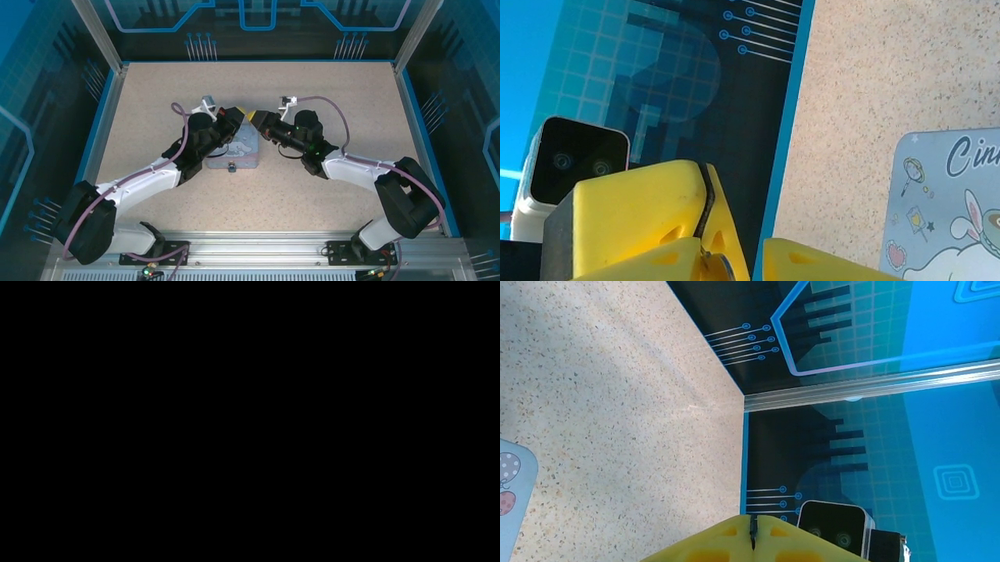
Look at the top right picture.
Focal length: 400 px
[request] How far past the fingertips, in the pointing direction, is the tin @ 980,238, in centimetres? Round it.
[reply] Approx. 8 centimetres.
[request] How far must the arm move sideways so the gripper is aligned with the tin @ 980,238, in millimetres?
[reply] About 123 millimetres to the right.
